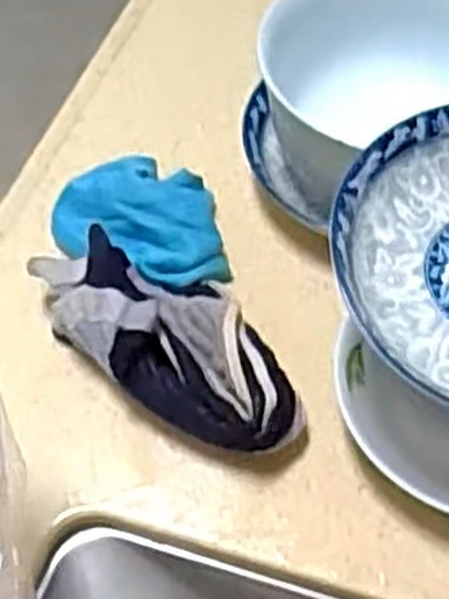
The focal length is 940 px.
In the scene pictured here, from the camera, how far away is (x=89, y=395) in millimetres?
553

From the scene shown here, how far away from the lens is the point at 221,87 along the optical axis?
0.684 metres

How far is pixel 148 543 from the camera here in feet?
1.693

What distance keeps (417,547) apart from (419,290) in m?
0.139

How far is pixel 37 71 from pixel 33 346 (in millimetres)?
1317

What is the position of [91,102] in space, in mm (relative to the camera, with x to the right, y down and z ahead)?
(-93, -138, 694)

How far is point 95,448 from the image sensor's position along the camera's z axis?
21.09 inches

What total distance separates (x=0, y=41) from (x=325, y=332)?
1.486 m

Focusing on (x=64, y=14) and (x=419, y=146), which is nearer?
(x=419, y=146)

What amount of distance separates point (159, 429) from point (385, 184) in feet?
0.611

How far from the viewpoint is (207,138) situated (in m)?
0.656

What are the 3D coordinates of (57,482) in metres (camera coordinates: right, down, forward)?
(-0.092, 0.101, 0.523)

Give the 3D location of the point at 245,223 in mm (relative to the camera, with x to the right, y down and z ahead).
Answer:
(14, -50, 638)

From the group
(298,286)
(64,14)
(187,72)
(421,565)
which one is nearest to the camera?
(421,565)

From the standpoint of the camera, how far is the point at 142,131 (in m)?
0.670

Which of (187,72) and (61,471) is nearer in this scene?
(61,471)

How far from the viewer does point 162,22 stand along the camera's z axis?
743 mm

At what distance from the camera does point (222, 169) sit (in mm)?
647

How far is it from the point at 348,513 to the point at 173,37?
40.0cm

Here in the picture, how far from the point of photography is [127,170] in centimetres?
60.2

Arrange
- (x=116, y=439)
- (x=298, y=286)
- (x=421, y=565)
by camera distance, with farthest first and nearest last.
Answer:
(x=298, y=286) > (x=116, y=439) > (x=421, y=565)

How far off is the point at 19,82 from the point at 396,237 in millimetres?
1406
